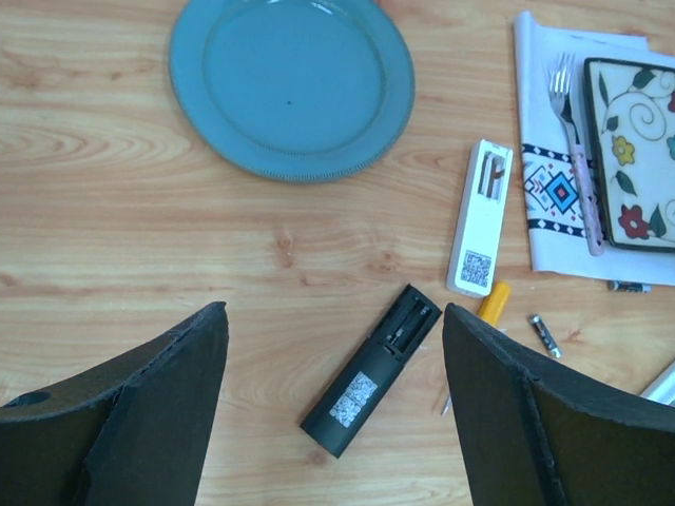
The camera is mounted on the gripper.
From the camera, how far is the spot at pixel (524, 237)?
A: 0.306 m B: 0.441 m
B: 0.441 m
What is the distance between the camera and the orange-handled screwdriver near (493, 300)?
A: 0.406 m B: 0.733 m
A: 0.406 m
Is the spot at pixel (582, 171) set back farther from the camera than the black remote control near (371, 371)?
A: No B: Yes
B: Yes
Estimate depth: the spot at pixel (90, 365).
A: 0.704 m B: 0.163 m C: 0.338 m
C: 0.338 m
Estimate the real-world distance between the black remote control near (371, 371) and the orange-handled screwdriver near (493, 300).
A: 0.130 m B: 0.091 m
A: 0.130 m
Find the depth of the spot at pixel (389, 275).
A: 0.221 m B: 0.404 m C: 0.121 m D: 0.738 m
B: 0.404 m
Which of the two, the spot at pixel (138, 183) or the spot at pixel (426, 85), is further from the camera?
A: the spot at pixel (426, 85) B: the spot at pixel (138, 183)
A: the spot at pixel (426, 85)
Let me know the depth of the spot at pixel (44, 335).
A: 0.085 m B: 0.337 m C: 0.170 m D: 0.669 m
B: 0.337 m
